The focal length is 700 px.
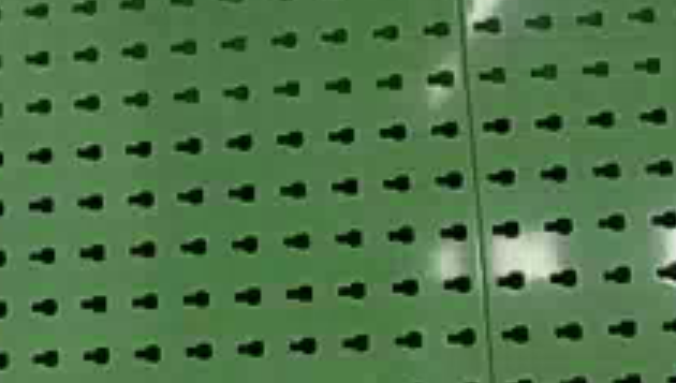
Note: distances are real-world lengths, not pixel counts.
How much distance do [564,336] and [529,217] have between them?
0.394 feet

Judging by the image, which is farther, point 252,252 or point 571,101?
point 571,101

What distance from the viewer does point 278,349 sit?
26.30 inches

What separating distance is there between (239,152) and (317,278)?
0.480 feet

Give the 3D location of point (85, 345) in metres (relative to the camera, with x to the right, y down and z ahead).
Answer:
(-0.248, 0.152, 0.652)

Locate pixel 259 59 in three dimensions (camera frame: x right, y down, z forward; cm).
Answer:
(-8.2, -13.4, 70.9)

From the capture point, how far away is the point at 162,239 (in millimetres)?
674

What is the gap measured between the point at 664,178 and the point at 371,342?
0.328 m

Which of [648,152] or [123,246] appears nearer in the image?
[123,246]

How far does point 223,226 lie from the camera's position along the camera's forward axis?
0.681 meters

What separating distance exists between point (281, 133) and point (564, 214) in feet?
0.942

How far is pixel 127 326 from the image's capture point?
2.161 feet

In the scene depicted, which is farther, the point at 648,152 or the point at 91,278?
the point at 648,152

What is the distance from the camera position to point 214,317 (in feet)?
2.190

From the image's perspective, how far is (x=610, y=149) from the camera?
72.2cm

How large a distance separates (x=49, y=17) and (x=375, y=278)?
0.429m

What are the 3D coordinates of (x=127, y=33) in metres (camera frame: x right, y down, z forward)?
(-0.219, -0.164, 0.703)

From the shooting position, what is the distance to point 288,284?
0.677m

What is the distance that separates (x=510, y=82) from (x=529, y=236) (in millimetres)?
155

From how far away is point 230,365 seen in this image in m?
0.662

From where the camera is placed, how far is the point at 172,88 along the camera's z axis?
69.7cm
